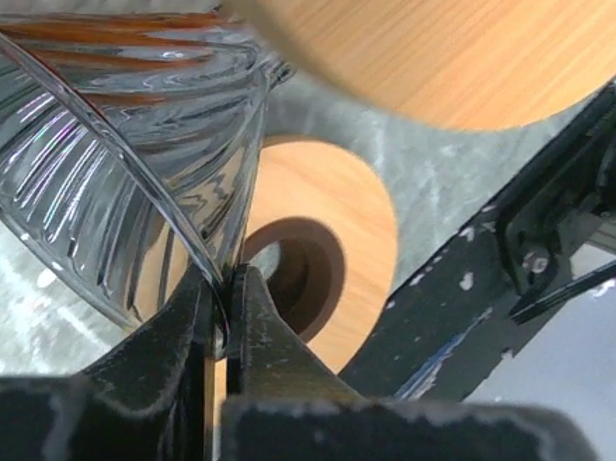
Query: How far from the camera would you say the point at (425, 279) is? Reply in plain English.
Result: The depth at the point at (425, 279) is 33.2cm.
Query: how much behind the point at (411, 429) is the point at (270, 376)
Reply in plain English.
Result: How much farther the point at (270, 376) is than the point at (411, 429) from the camera: 4.8cm.
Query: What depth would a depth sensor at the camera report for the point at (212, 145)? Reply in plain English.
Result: The point at (212, 145) is at a depth of 14.4cm.
